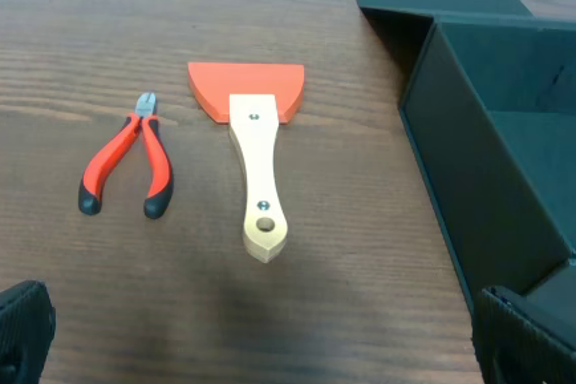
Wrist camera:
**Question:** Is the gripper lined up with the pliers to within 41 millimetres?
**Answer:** no

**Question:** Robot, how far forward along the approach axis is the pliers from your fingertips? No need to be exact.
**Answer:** 209 millimetres more.

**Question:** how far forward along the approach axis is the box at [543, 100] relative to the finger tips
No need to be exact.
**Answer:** Around 249 millimetres to go.

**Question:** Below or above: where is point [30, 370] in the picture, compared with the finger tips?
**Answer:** Point [30, 370] appears below the finger tips in the picture.

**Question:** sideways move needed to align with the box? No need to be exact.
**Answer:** It comes to 217 millimetres right.

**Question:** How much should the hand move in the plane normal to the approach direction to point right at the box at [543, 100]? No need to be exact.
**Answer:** Move 217 millimetres right and 36 millimetres down.

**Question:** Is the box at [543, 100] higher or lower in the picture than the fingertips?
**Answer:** In the picture, the box at [543, 100] appears higher than the fingertips.

